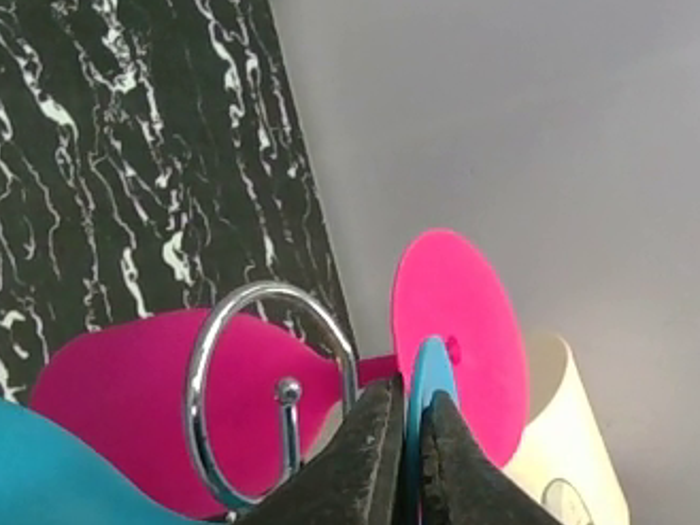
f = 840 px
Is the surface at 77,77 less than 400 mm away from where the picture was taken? no
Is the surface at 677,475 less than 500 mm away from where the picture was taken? no
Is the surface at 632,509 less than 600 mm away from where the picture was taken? no
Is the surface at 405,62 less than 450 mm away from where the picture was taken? no
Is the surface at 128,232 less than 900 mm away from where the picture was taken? yes
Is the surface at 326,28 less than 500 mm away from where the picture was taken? no
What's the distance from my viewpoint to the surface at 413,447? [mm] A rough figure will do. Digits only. 106
